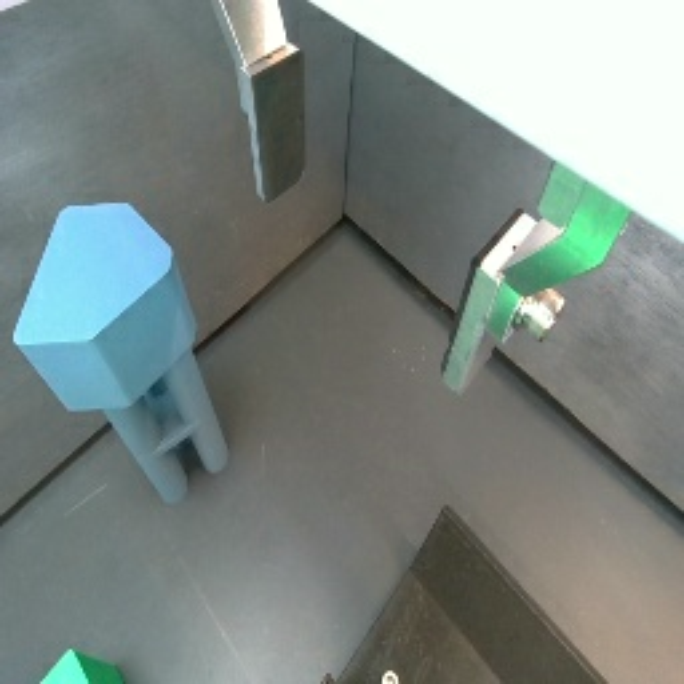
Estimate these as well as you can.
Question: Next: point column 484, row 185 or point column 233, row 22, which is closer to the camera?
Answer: Point column 233, row 22

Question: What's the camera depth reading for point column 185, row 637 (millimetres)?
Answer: Roughly 251 mm

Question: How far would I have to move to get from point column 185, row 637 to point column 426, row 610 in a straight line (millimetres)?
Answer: Roughly 146 mm

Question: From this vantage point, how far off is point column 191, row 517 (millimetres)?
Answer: Roughly 284 mm

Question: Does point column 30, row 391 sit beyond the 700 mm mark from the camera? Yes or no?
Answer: No

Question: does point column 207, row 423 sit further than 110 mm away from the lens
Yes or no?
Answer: Yes

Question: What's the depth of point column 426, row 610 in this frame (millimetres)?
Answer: Roughly 251 mm

